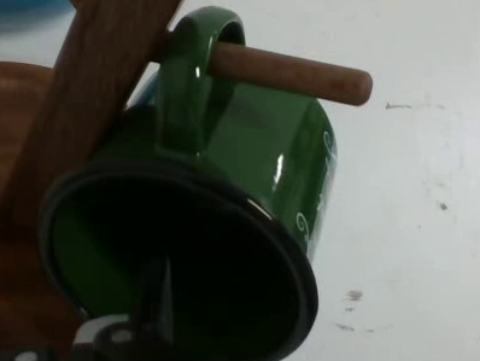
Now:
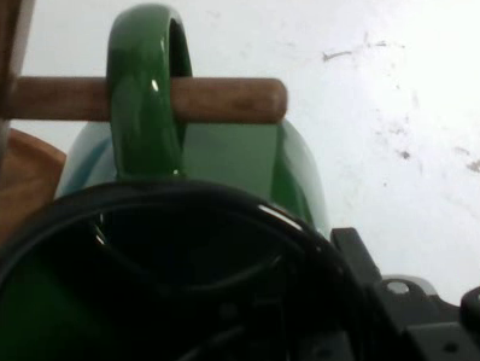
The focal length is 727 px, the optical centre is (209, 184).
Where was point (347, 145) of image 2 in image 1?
[393, 185]
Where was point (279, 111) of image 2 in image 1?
[362, 94]
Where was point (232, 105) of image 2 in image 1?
[327, 82]
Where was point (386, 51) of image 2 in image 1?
[443, 114]
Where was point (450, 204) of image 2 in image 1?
[474, 259]
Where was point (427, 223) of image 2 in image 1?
[450, 270]
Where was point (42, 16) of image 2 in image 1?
hidden
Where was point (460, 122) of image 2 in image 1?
out of view
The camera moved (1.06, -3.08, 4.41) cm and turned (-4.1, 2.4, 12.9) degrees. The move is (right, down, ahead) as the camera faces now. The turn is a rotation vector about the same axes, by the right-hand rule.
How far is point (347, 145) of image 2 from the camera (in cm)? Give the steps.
In image 1: (393, 185)
Lens distortion: small
Corrected for the turn = (393, 185) rotated by (4.1, -2.4, -12.9) degrees = (352, 96)
Parallax in y = 96 − 145 = -49 px
Pixels from centre = 96 − 184 = -88 px
Depth = (focal length × move down − pixels from centre × move ahead) / parallax = (727 × (-3.08) − (-88) × 4.41) / (-49) = (-2239.16 − (-388.08)) / (-49) = -1851.08 / (-49) = 37.8 cm
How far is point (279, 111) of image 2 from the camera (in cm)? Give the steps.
In image 1: (362, 94)
Lens distortion: small
Corrected for the turn = (362, 94) rotated by (4.1, -2.4, -12.9) degrees = (303, 13)
Parallax in y = 13 − 111 = -98 px
Pixels from centre = 13 − 184 = -171 px
Depth = (focal length × move down − pixels from centre × move ahead) / parallax = (727 × (-3.08) − (-171) × 4.41) / (-98) = (-2239.16 − (-754.11)) / (-98) = -1485.05 / (-98) = 15.2 cm
